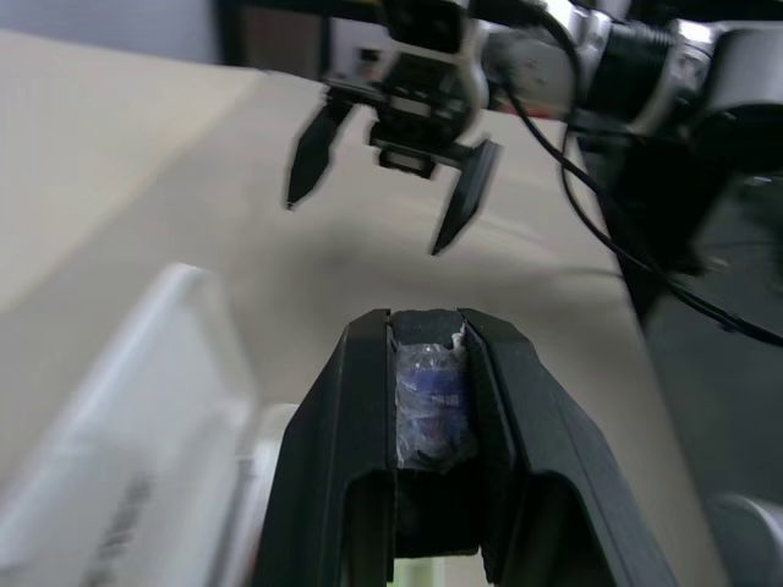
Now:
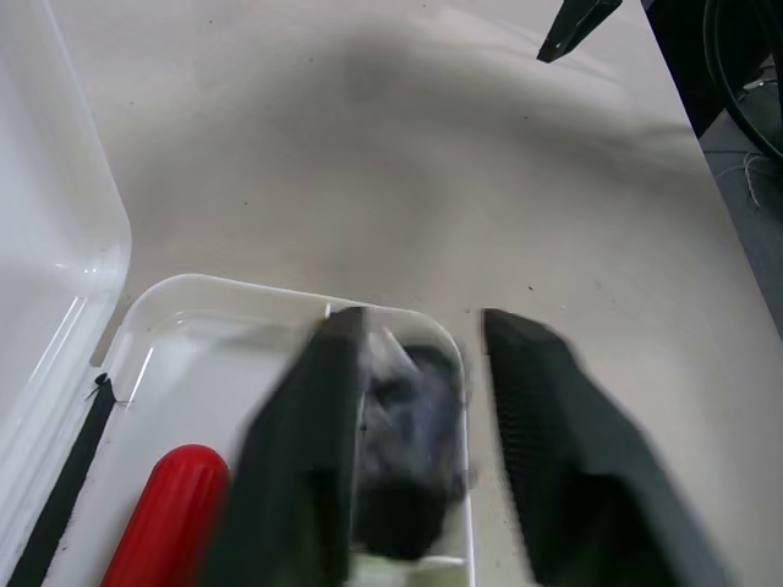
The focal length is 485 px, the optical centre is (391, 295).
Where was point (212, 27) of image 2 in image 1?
[291, 241]
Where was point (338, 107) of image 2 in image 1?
[372, 289]
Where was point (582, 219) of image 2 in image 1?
hidden
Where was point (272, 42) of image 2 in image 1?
[328, 247]
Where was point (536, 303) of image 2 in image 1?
hidden
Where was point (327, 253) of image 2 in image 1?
hidden
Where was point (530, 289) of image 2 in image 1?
hidden
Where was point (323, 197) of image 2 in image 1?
hidden
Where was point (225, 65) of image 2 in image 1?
[301, 267]
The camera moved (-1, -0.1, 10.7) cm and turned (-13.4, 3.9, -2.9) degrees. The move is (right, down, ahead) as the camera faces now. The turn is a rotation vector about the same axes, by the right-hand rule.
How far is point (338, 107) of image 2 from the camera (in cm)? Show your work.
Match in image 1: (372, 289)
Lens distortion: small
Corrected for the turn = (372, 289) rotated by (13.4, -3.9, 2.9) degrees = (341, 171)
Parallax in y = 171 - 107 = 64 px
Pixels from centre = 171 - 295 = -124 px
Depth = (focal length * move down - pixels from centre * move ahead) / parallax = (485 * (-0.1) - (-124) * 10.7) / 64 = (-48.5 - (-1326.8)) / 64 = 1278.3 / 64 = 20.0 cm
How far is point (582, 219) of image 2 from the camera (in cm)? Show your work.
Match in image 1: hidden, so can't triangulate
Depth: about 18.7 cm
